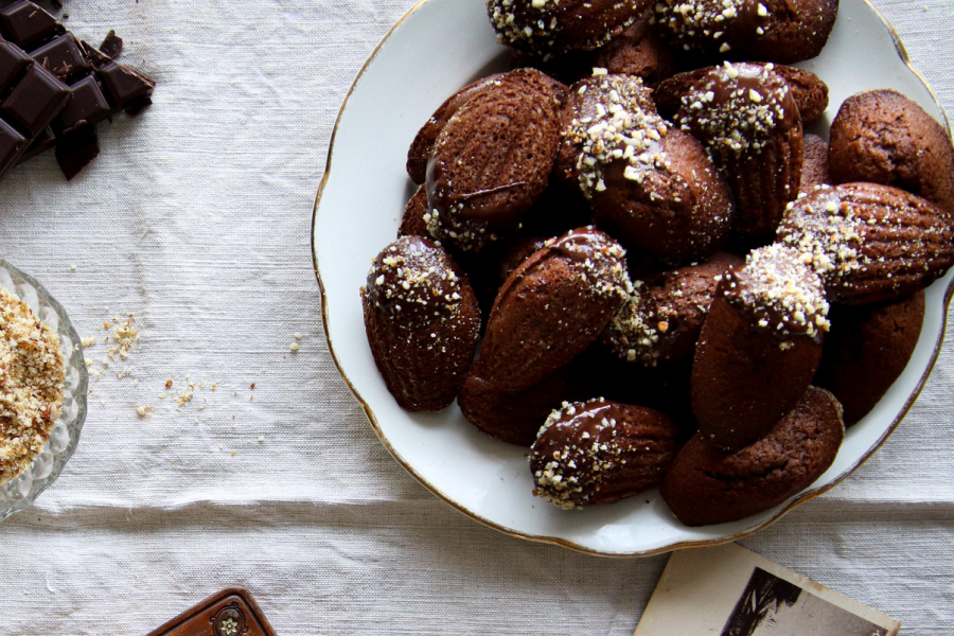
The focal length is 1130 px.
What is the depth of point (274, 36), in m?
0.460
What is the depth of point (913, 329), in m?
0.392
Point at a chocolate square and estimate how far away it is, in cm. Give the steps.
Pixel: (63, 57)
Opposite edges: (36, 49), (91, 68)
Apparent span = sqrt((91 - 36)^2 + (68 - 49)^2) = 58 px
True span: about 2.3 cm
Distance = focal length * true span / apparent span = 1130 * 2.3 / 58 = 44.8 cm
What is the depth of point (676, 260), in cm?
39.1
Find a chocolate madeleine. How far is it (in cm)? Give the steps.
Pixel: (758, 346)
Opposite edges: (720, 447), (794, 250)
Apparent span = sqrt((794 - 720)^2 + (447 - 250)^2) = 210 px
True span: about 6.8 cm
Distance = focal length * true span / apparent span = 1130 * 6.8 / 210 = 36.6 cm
